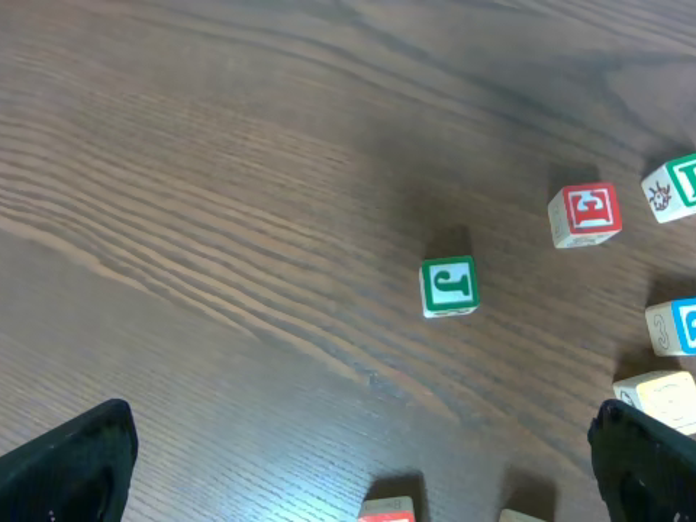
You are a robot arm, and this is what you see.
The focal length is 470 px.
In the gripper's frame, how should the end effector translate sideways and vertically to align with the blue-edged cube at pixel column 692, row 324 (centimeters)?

right 18.1 / down 6.9

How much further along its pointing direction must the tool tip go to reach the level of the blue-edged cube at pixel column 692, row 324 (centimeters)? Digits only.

14.2

